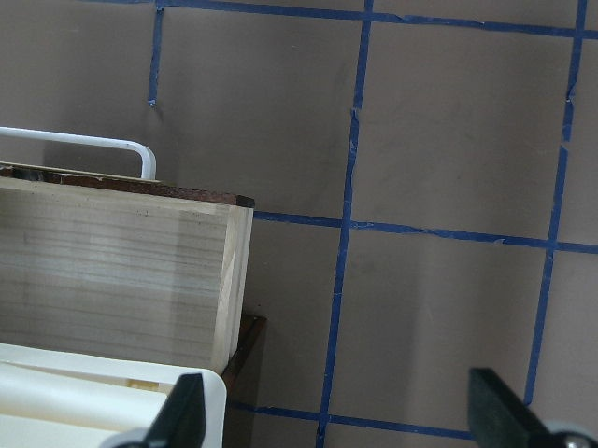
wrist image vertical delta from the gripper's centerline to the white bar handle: 0.094 meters up
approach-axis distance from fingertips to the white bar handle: 0.217 meters
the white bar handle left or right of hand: left
